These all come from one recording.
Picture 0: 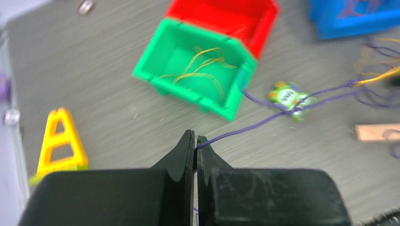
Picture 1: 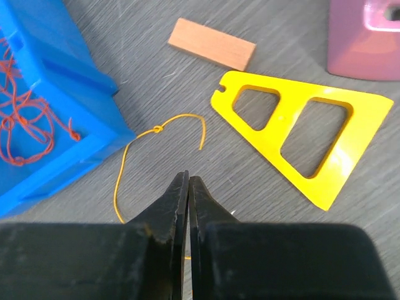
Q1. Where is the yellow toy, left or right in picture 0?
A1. left

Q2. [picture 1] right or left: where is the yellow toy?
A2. right

